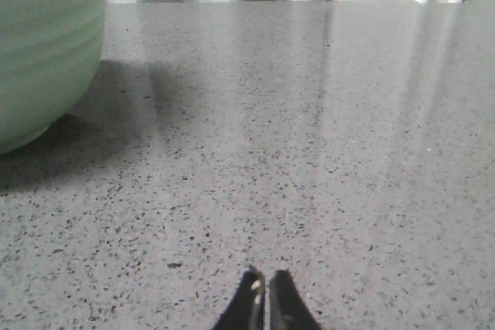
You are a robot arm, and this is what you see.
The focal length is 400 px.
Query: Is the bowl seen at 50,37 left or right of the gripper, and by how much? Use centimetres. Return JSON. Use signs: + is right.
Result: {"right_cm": -10.4}
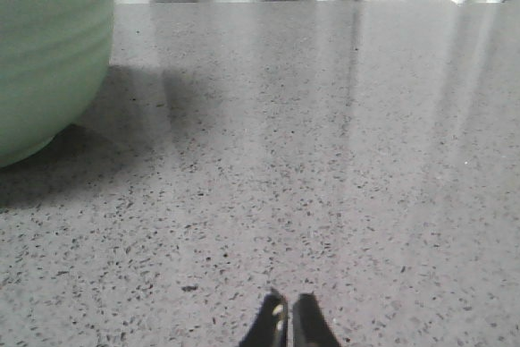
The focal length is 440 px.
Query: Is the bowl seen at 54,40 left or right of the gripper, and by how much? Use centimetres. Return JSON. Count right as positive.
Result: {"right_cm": -10.4}
